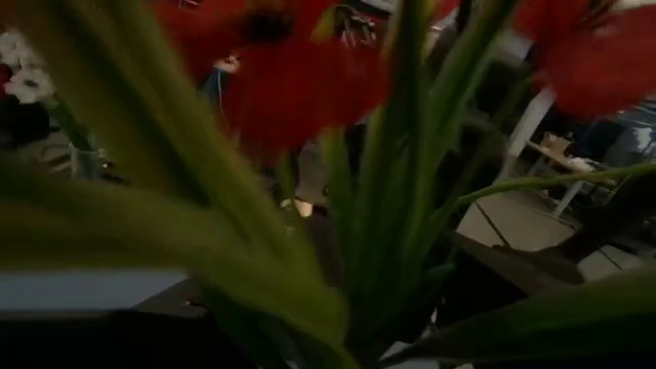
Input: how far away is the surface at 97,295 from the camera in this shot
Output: 0.445 m
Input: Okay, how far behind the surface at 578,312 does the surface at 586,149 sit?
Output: 4.581 m
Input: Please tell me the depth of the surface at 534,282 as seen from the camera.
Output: 0.069 m
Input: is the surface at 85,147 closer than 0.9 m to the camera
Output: yes
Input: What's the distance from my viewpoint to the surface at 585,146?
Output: 4.647 m
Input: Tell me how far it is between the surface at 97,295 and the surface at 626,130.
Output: 5.899 m
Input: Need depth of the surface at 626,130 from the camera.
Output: 4.392 m
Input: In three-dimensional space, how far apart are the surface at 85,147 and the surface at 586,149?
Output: 5.782 m
